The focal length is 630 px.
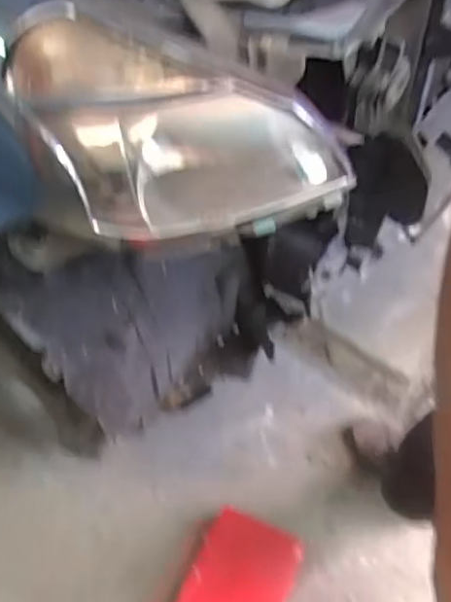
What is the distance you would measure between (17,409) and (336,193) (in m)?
0.889

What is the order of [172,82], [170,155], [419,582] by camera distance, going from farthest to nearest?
[419,582]
[170,155]
[172,82]

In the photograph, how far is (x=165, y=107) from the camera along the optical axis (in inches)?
24.47

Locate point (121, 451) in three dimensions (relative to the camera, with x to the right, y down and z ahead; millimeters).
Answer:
(-220, 315, 1318)

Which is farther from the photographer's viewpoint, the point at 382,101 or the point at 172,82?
the point at 382,101

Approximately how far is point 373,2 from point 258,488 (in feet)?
3.197

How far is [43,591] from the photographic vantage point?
1.198m

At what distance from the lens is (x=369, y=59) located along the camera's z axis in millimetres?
794

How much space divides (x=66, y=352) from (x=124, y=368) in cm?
11.4

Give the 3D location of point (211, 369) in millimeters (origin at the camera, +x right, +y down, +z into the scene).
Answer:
(-28, 129, 1196)

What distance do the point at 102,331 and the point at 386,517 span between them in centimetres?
80.1

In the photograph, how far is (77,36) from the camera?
581 millimetres

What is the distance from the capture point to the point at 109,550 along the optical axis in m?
1.227

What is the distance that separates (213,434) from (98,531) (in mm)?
307

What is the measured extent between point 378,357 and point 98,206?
40.15 inches

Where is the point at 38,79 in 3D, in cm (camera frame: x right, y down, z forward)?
(-18.0, -21.3, 59.4)

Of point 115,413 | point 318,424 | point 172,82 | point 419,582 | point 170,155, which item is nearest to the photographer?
point 172,82

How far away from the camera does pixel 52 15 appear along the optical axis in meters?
0.566

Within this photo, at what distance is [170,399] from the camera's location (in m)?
1.162

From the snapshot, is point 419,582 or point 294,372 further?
point 294,372

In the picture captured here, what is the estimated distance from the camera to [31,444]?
53.53 inches

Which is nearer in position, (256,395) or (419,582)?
(419,582)

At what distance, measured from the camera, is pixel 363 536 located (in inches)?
50.12
